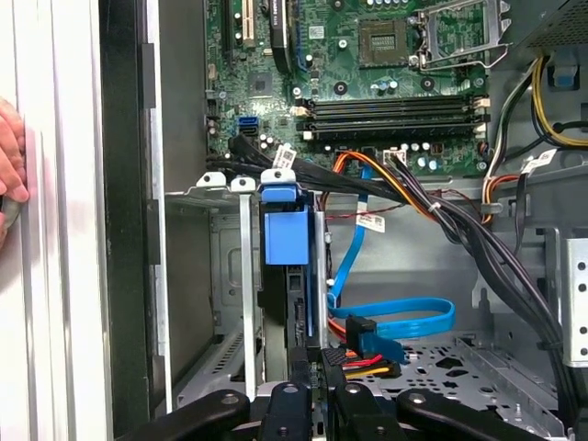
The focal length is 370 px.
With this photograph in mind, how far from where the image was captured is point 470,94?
0.997ft

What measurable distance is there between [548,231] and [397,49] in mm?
192

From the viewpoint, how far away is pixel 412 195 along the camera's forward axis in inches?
10.29

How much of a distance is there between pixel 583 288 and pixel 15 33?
50.9 cm

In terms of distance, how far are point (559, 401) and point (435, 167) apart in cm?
18.5

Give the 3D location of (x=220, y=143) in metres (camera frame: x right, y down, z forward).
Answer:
(-0.063, -0.072, 0.325)

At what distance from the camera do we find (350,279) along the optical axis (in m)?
0.34

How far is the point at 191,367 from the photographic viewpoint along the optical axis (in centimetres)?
25.3

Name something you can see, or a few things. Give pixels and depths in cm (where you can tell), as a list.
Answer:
- flat blue cable (395, 322)
- motherboard (367, 83): 31.9 cm
- disk (281, 235): 18.3 cm

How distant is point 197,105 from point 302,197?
0.16m

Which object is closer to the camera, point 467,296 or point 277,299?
point 277,299

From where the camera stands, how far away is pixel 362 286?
0.34 meters

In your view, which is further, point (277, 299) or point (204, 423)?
point (277, 299)

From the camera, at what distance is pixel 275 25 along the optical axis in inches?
10.03

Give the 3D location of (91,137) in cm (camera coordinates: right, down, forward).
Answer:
(-19.8, -8.6, 35.7)

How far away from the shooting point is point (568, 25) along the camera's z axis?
0.25 m

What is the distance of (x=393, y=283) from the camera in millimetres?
336

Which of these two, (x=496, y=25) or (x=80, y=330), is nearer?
(x=496, y=25)
